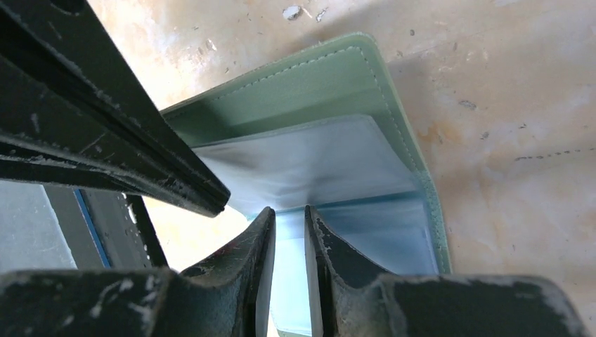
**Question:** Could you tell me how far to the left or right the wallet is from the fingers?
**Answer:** 0.4 centimeters to the right

